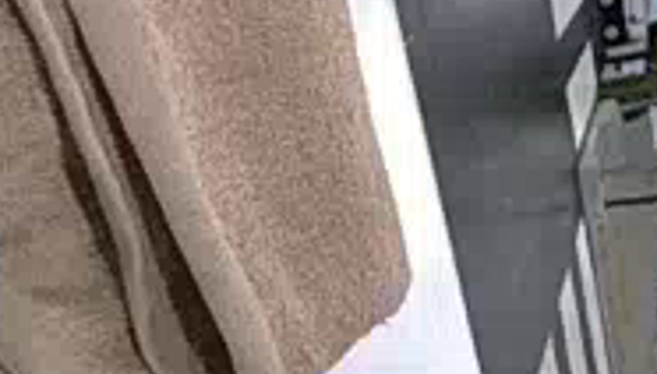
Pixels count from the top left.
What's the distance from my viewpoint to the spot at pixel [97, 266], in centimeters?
20.3 cm
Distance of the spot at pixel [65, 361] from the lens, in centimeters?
19.4 cm
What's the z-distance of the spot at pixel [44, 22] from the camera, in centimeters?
19.2 cm
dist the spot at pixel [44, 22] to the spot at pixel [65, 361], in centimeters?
8.9 cm
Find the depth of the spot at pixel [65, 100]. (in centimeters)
19.7 cm
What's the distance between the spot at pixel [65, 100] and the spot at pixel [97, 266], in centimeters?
4.5 cm
